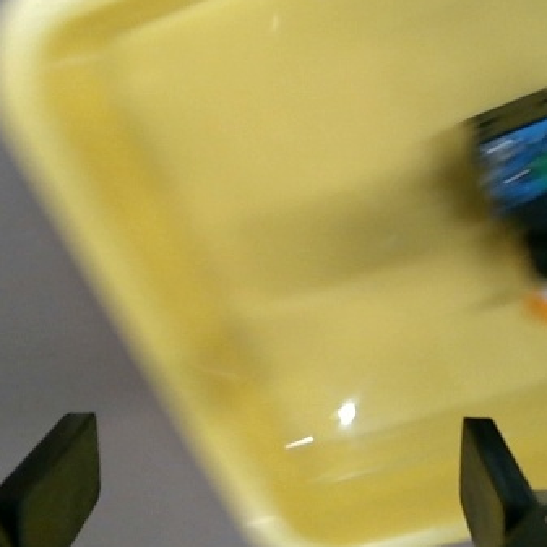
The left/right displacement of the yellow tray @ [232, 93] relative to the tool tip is 0.9 inches left.
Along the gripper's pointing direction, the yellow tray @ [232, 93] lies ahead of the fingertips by 2.6 inches.
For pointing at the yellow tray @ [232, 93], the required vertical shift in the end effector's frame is up.
